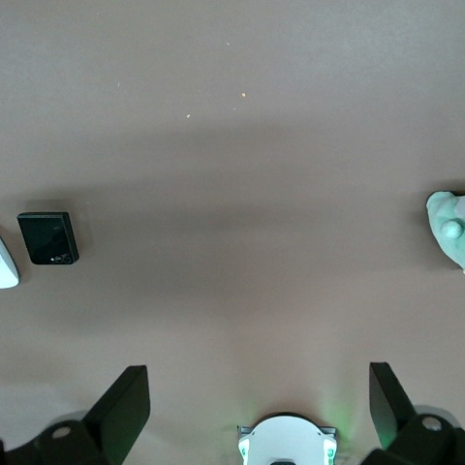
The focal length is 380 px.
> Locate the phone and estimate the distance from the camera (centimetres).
49,238, 56.4 centimetres
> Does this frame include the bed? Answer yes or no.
no
